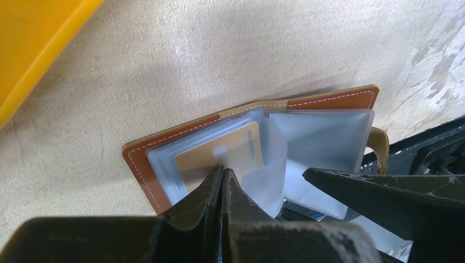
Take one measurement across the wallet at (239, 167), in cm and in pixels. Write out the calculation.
Actual span ≈ 17.3 cm
Edges: (138, 182), (388, 147)
Span in the image = √((388 - 138)² + (182 - 147)²) = 252 px
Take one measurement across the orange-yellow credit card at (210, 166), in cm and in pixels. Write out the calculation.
Actual span ≈ 5.4 cm
Edges: (183, 179), (260, 145)
Span in the image = √((260 - 183)² + (179 - 145)²) = 84 px
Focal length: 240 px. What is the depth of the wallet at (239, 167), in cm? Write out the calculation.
Distance = focal length · actual span / span in the image = 240 · 17.3 / 252 = 16.5 cm
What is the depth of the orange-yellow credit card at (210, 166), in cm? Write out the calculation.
Distance = focal length · actual span / span in the image = 240 · 5.4 / 84 = 15.4 cm
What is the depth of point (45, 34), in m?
0.059
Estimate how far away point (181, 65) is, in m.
0.114
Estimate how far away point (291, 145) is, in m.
0.162
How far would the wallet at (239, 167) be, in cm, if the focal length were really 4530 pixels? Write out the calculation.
Distance = focal length · actual span / span in the image = 4530 · 17.3 / 252 = 311.0 cm
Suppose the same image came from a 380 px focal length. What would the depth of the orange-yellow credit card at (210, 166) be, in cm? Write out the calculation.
Distance = focal length · actual span / span in the image = 380 · 5.4 / 84 = 24.4 cm
